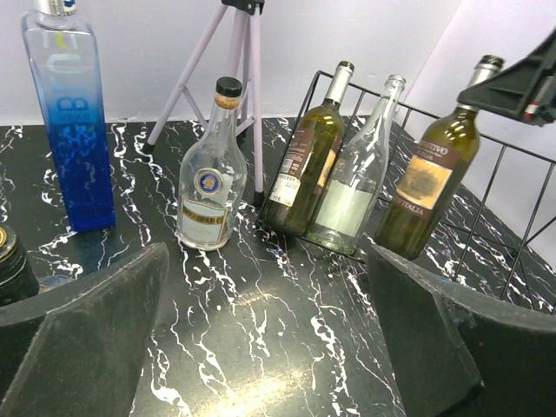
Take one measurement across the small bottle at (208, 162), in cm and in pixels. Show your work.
True size ≈ 8.2 cm
Edge pixels: (182, 161), (246, 165)
Apparent size = √((246 − 182)² + (165 − 161)²) = 64 px
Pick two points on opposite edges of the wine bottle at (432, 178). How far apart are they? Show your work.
True size ≈ 6.9 cm
Edge pixels: (408, 166), (455, 190)
Apparent size = √((455 − 408)² + (190 − 166)²) = 53 px
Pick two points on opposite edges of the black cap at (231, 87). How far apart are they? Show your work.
True size ≈ 2.8 cm
Edge pixels: (216, 83), (241, 90)
Apparent size = √((241 − 216)² + (90 − 83)²) = 26 px
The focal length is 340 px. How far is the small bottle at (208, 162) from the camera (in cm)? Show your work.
Depth = focal length × true size ÷ apparent size = 340 × 8.2 ÷ 64 = 43.6 cm
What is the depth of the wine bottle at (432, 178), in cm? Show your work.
Depth = focal length × true size ÷ apparent size = 340 × 6.9 ÷ 53 = 44.3 cm
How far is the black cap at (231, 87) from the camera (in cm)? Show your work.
Depth = focal length × true size ÷ apparent size = 340 × 2.8 ÷ 26 = 36.6 cm
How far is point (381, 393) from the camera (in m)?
0.43
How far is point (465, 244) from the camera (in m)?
0.69
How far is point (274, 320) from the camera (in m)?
0.47
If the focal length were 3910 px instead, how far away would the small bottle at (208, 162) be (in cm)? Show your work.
Depth = focal length × true size ÷ apparent size = 3910 × 8.2 ÷ 64 = 501.0 cm
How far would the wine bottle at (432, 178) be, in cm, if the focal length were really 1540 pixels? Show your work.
Depth = focal length × true size ÷ apparent size = 1540 × 6.9 ÷ 53 = 200.5 cm
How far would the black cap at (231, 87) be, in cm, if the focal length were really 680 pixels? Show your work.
Depth = focal length × true size ÷ apparent size = 680 × 2.8 ÷ 26 = 73.2 cm
